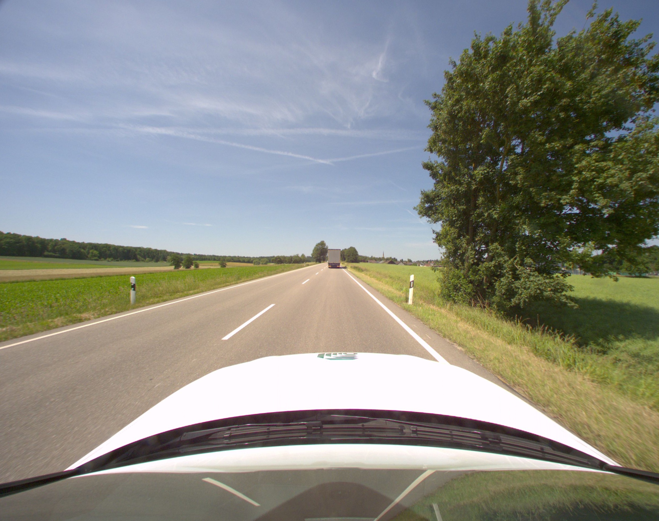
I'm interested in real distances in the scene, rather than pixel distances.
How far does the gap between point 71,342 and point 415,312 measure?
307 inches

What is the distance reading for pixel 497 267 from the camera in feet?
27.4

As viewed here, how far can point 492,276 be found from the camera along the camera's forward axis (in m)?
8.89

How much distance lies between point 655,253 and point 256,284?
1738 centimetres

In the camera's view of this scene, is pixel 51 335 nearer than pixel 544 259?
Yes

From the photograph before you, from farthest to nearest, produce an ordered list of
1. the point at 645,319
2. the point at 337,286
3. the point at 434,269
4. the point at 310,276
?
1. the point at 310,276
2. the point at 337,286
3. the point at 434,269
4. the point at 645,319

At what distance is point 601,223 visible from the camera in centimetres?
615

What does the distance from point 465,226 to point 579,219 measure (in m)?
3.56

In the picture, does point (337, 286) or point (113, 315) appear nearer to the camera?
point (113, 315)

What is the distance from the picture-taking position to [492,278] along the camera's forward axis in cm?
848

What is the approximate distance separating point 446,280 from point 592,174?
7142 millimetres

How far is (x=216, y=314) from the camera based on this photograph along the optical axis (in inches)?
283

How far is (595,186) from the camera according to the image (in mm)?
5811

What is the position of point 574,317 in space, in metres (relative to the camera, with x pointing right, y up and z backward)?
(8.70, -2.09, -8.94)

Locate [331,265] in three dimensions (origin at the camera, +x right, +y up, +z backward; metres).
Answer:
(-0.57, -1.22, -50.05)

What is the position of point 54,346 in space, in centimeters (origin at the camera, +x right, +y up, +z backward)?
(-517, -158, -455)

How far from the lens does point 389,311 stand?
7355mm

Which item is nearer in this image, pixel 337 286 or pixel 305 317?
pixel 305 317

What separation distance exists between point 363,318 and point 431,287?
12490 mm

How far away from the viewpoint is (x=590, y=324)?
738 cm

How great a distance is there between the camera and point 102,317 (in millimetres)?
6789

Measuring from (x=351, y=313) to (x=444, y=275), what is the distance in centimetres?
641

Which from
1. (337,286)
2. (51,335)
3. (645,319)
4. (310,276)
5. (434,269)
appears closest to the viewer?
(51,335)
